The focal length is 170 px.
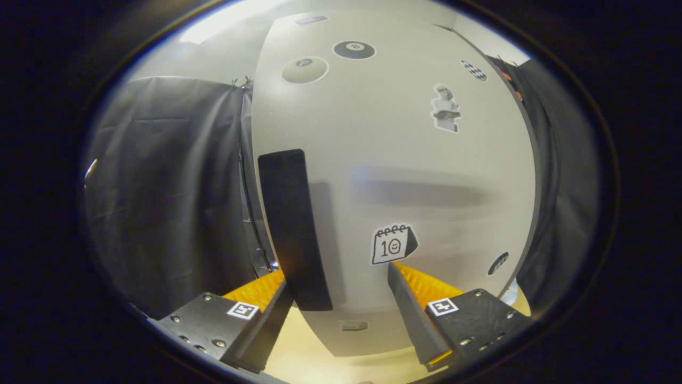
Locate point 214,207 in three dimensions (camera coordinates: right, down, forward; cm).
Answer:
(-57.5, 4.2, 61.7)

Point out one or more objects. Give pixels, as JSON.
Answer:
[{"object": "small figure sticker", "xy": [445, 109]}, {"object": "calendar sticker", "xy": [393, 244]}, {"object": "closed white cabinet door", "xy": [395, 181]}, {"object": "pale worktop", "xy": [298, 346]}]

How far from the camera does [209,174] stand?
1.937ft

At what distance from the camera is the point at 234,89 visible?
0.644 meters

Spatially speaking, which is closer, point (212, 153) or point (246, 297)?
point (246, 297)

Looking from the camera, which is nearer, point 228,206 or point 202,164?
point 202,164

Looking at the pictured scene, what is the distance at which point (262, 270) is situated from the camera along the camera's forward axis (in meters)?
0.787

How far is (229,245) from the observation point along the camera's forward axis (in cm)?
66.5

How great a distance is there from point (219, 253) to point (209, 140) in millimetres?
595

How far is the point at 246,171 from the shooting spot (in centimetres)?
73.4

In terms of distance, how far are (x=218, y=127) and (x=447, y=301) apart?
972 millimetres

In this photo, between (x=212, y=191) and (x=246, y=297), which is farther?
(x=212, y=191)

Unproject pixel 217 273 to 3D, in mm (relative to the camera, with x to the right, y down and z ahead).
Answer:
(-598, 399, 580)

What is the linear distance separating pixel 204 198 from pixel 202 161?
185mm

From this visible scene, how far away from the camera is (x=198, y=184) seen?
0.543 metres

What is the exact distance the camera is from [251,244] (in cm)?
77.0

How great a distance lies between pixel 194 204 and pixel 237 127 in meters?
0.481

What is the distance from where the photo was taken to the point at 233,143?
2.252 feet
